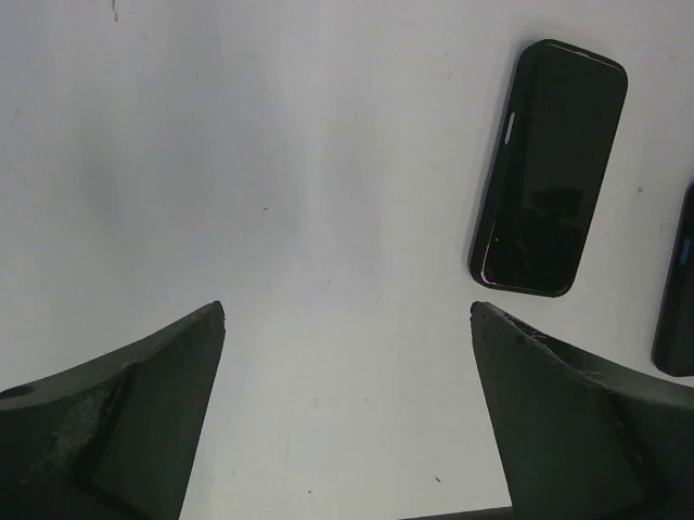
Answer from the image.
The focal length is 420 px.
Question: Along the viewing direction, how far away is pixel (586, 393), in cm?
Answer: 7.7 cm

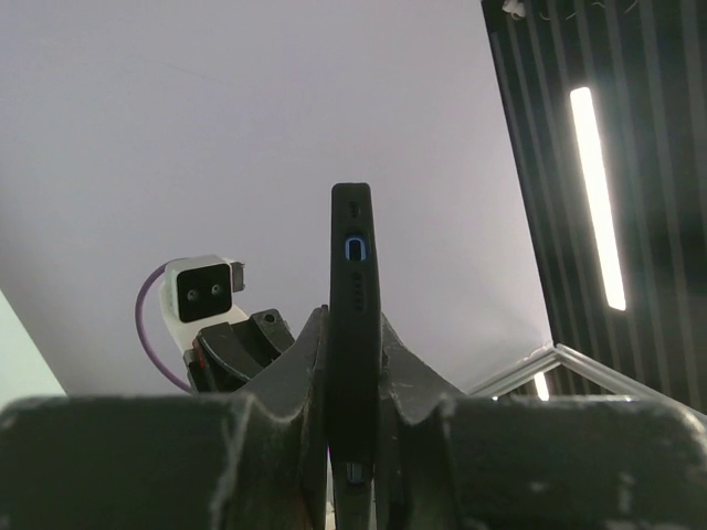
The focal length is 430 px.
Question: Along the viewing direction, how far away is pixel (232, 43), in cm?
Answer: 71.3 cm

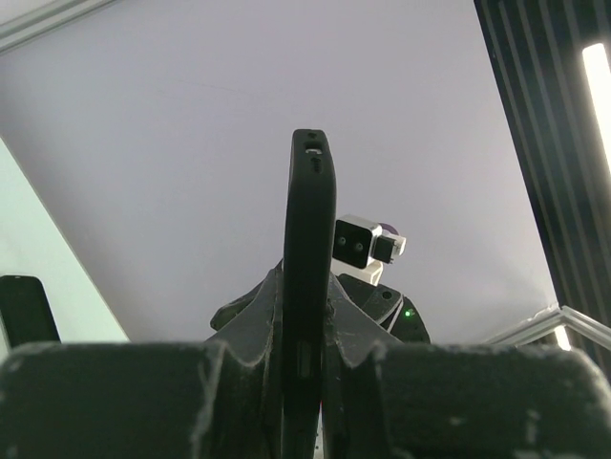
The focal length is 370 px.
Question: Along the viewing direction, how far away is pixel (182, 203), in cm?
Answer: 78.1 cm

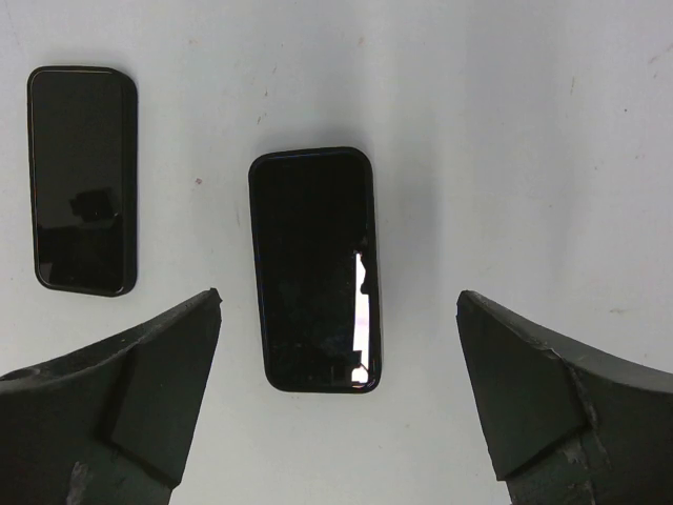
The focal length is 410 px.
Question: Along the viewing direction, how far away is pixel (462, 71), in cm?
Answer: 23.2 cm

